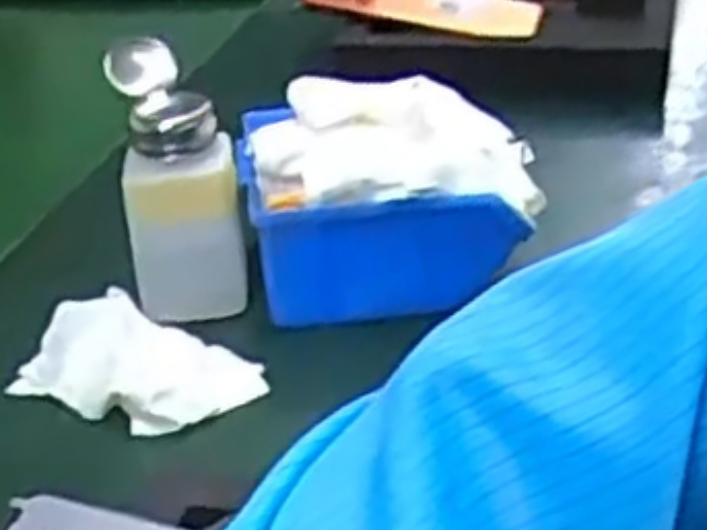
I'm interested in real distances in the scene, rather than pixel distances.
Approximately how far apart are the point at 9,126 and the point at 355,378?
0.685 metres

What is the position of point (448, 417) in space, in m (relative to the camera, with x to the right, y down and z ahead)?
(0.023, 0.038, 0.323)

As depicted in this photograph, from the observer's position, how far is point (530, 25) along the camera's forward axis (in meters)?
0.884

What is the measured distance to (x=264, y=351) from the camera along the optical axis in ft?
2.002

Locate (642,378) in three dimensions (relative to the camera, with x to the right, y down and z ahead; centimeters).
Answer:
(6.8, 2.7, 30.9)

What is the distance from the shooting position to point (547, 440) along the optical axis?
316 mm

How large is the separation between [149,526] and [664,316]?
0.214 m

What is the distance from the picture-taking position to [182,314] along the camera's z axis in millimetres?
628

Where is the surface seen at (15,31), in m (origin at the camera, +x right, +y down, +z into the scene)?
(-0.283, -0.194, 1.114)

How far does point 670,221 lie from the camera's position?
12.84 inches

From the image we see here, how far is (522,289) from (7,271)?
412 mm

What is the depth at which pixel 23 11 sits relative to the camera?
3.628ft

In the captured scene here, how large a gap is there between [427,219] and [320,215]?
1.91 inches

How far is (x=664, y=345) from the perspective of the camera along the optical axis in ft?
1.013

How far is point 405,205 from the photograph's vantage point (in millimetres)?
593

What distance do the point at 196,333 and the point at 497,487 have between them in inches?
12.80

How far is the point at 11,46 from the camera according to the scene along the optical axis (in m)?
1.121

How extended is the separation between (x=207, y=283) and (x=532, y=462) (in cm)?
32.2
